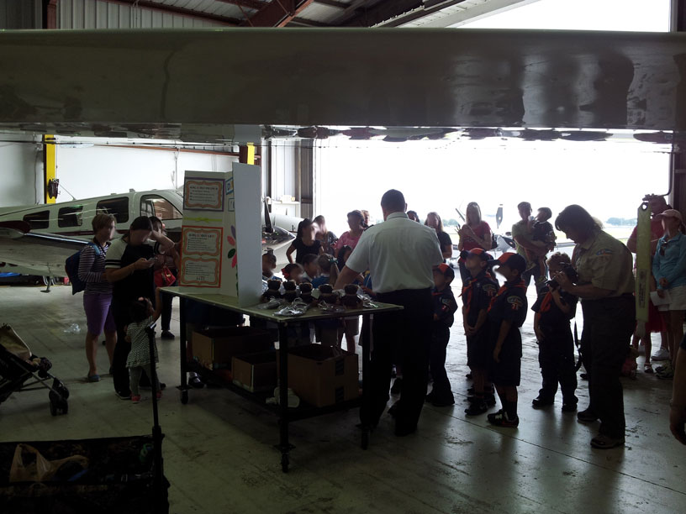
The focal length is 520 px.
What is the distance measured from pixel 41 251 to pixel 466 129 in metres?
7.87

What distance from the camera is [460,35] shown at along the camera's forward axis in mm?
932

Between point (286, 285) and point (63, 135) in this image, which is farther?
point (286, 285)

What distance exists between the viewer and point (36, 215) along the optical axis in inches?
399

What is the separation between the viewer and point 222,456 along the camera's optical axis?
3.52m

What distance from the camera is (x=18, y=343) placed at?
165 inches

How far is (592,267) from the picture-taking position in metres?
3.61

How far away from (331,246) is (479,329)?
403cm

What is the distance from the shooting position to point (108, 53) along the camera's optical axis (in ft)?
3.20

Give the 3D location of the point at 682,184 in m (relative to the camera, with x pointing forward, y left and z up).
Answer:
(8.27, -5.38, 1.15)

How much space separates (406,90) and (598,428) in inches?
145

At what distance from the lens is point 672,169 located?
812 centimetres

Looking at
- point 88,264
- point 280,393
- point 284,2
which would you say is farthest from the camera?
point 284,2

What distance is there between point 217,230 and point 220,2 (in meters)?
13.8

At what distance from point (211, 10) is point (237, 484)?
16.1 m

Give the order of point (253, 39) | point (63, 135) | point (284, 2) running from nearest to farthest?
point (253, 39) < point (63, 135) < point (284, 2)

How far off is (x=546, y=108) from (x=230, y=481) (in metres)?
2.80

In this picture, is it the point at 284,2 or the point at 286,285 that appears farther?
the point at 284,2

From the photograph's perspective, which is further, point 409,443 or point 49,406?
point 49,406

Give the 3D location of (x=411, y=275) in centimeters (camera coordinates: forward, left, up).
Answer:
(381, -50, -14)

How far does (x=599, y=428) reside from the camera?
3719 mm

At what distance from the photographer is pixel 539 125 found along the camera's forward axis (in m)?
1.47

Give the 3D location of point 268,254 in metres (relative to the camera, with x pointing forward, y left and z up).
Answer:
(5.77, 0.82, 0.02)
